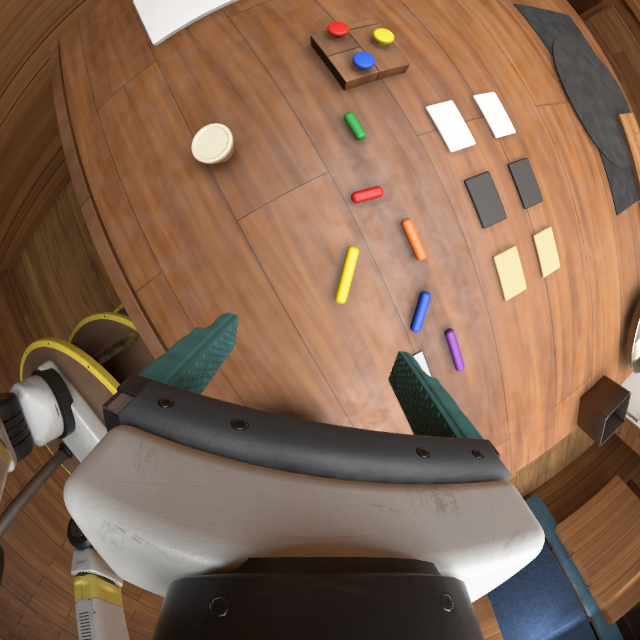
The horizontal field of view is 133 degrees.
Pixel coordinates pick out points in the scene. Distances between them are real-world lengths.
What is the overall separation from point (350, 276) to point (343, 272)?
1.2cm

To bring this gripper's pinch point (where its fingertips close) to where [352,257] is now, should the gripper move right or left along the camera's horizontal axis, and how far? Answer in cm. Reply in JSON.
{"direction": "right", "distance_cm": 5.0}

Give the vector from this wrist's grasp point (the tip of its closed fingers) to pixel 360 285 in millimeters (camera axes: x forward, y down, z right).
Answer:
(242, -74, 66)

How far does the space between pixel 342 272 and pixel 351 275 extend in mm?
14

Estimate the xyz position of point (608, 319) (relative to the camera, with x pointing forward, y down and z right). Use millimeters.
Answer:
(444, -1, 767)

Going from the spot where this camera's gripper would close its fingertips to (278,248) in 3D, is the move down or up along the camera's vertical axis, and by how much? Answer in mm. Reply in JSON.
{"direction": "up", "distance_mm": 129}

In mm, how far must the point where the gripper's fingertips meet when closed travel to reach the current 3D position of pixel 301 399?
327

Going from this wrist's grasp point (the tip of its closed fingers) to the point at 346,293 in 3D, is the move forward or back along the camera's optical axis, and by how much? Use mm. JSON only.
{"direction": "forward", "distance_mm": 228}

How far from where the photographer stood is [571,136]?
12.72 inches

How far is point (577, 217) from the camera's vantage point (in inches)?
14.88

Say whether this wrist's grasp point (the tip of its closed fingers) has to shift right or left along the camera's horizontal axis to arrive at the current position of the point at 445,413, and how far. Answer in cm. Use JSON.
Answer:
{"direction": "right", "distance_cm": 6.0}

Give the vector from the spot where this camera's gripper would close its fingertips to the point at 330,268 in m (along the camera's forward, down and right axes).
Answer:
(0.234, -0.099, 0.018)

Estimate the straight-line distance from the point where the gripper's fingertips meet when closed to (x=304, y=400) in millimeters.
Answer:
328

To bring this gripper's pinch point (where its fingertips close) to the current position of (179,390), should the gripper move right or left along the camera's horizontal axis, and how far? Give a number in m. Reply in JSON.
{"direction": "left", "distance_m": 0.037}

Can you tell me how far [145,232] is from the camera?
396 millimetres

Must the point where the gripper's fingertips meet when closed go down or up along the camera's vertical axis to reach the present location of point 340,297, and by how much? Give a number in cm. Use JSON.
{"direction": "up", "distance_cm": 5.4}

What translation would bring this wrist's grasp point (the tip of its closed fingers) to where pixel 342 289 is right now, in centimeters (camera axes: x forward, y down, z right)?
(22.5, -6.6, 3.6)

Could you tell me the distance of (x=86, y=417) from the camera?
1.383 ft

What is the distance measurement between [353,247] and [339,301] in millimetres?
84

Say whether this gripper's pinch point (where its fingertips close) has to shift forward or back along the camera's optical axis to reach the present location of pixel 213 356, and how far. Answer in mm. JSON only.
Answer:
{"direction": "back", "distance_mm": 52}
